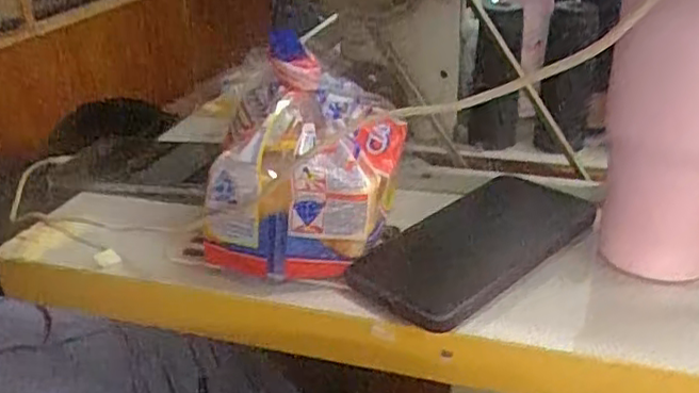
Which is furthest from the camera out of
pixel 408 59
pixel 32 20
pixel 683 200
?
pixel 32 20

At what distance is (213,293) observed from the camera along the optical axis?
41.6cm

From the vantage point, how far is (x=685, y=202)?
383 millimetres

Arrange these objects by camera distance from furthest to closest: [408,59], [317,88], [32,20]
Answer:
[32,20] > [408,59] > [317,88]

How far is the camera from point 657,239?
1.295ft

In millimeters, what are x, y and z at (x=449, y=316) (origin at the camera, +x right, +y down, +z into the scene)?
(53, 64, 371)

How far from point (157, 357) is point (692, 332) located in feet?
1.828

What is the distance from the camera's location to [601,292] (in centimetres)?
41.7

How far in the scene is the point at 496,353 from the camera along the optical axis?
369 mm

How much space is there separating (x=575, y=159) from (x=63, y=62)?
93.9cm

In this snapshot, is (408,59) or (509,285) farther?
(408,59)

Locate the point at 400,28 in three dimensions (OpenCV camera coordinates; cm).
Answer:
(4.0, -13.3, 55.6)

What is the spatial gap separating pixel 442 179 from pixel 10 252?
30.6 cm

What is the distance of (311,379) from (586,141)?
0.464 metres

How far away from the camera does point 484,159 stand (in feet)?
1.837

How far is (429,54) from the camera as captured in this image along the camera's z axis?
24.36 inches

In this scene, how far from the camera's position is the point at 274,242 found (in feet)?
1.336

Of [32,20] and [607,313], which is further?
[32,20]

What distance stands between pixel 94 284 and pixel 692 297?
354 mm

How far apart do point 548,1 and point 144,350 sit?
0.534 m

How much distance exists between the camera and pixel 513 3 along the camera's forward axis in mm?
520

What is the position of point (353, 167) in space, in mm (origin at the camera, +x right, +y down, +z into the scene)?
(2, -16, 393)
